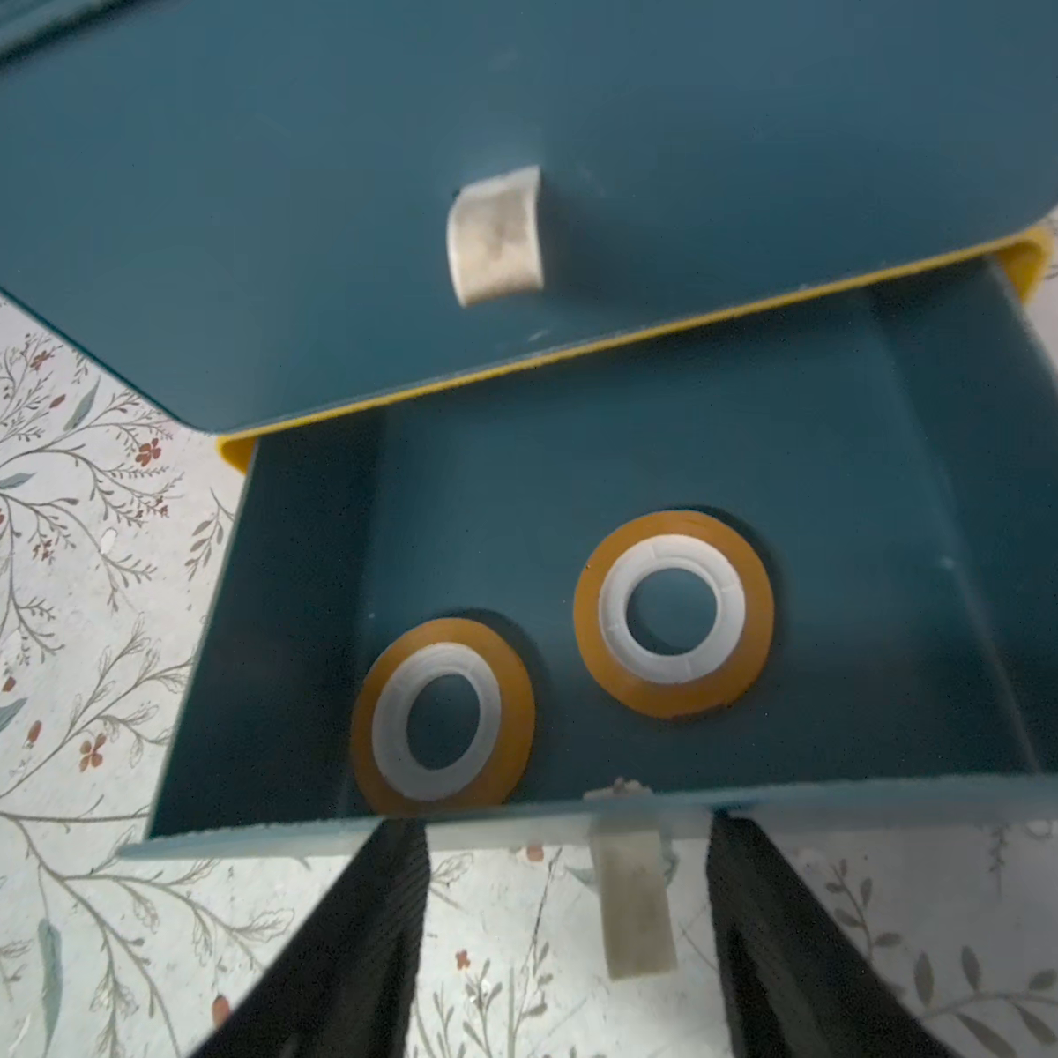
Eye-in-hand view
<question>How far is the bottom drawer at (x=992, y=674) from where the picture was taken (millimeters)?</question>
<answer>Roughly 144 mm from the viewpoint.</answer>
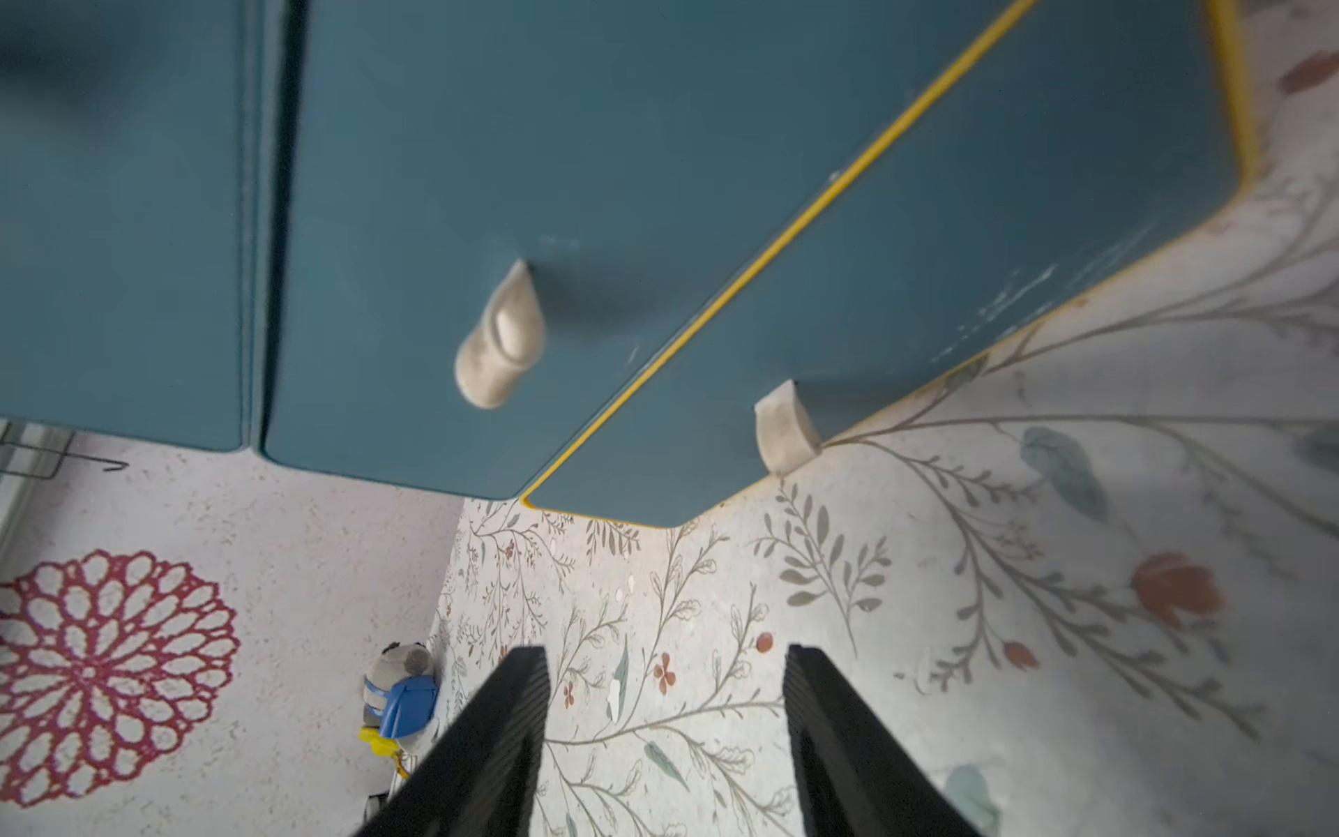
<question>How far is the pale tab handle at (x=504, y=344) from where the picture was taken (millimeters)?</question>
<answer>Roughly 76 mm from the viewpoint.</answer>
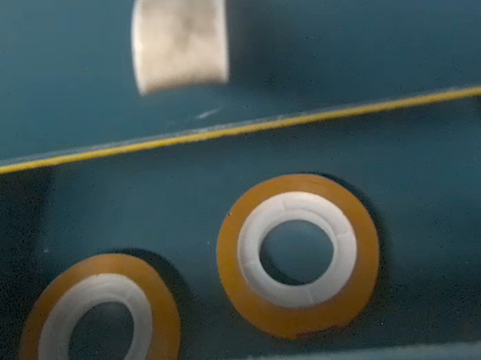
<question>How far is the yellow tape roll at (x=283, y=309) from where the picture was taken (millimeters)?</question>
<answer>Roughly 153 mm from the viewpoint.</answer>
